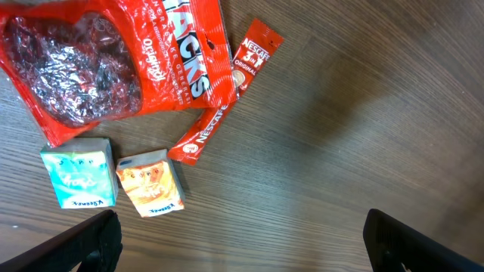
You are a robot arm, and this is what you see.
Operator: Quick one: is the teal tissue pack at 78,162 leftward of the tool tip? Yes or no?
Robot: Yes.
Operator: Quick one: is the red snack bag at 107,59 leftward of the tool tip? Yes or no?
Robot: Yes.
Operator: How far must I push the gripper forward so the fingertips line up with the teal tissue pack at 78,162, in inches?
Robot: 4.5
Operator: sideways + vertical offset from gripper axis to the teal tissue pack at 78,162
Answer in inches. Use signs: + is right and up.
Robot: -5.8, -1.7
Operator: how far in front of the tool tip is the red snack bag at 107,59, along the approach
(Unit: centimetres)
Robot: 10.0
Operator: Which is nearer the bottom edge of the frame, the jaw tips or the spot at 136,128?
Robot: The jaw tips.
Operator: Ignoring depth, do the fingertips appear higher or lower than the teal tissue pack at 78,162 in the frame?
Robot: Lower.
